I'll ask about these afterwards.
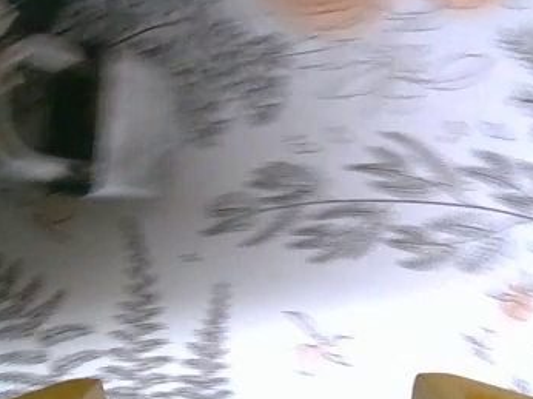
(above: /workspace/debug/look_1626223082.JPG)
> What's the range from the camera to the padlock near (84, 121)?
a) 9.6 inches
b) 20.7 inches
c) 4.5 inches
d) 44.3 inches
c
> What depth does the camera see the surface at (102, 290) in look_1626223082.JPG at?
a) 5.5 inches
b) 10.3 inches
a
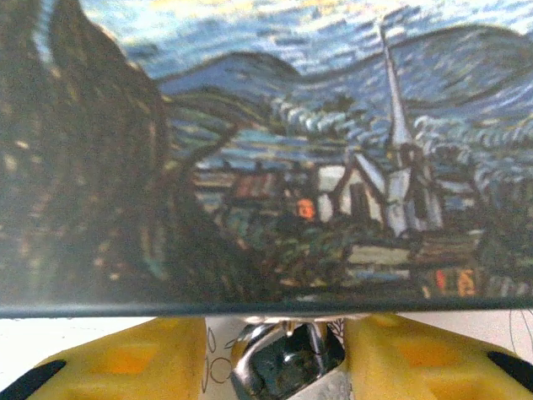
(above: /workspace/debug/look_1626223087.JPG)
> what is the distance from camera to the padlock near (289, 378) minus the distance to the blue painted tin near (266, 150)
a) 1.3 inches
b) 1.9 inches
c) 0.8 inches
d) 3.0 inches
a
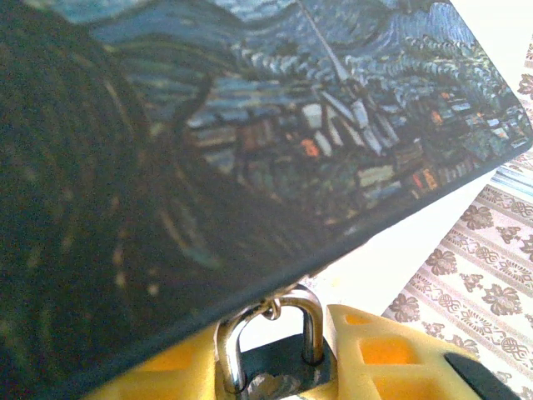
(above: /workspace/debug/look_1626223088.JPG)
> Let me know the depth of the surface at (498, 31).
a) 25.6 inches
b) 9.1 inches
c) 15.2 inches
c
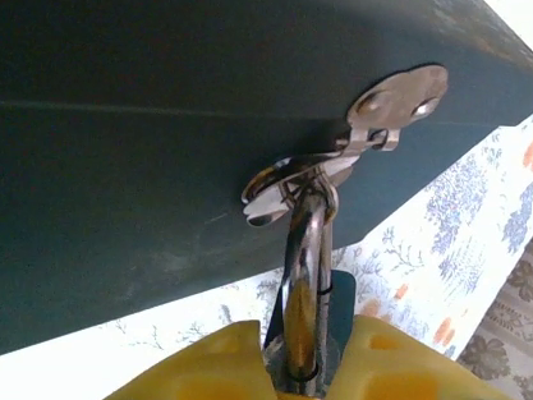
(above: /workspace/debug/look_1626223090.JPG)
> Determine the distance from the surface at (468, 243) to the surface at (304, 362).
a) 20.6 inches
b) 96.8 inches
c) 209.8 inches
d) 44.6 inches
a
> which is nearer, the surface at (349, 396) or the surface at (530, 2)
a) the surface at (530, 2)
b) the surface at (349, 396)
b
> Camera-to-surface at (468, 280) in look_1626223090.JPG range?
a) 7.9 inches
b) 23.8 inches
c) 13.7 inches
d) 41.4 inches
b
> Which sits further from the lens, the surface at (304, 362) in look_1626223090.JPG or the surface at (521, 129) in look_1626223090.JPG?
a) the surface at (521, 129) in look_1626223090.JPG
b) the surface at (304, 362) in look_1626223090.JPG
a
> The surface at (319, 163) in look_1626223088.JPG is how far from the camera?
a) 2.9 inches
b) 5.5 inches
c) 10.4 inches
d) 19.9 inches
a
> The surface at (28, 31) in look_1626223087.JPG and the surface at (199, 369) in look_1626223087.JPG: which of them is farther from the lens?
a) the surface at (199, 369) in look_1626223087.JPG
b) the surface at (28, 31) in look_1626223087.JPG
a
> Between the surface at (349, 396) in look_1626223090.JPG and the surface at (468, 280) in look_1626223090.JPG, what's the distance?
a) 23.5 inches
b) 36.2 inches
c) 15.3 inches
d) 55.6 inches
a
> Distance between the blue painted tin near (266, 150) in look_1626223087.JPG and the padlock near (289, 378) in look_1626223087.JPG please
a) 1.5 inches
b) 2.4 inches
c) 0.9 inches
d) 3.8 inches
b
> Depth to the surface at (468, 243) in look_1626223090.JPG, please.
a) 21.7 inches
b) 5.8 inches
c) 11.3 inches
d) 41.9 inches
a
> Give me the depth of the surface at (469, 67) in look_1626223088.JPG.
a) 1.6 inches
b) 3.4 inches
b
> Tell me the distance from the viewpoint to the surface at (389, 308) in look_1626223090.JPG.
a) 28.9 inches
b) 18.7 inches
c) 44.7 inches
b
